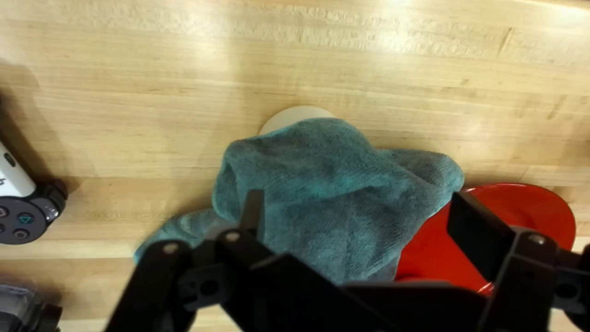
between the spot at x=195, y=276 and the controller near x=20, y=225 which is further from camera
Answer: The controller near x=20, y=225
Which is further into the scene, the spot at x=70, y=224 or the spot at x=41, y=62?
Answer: The spot at x=70, y=224
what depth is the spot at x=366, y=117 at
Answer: About 311 millimeters
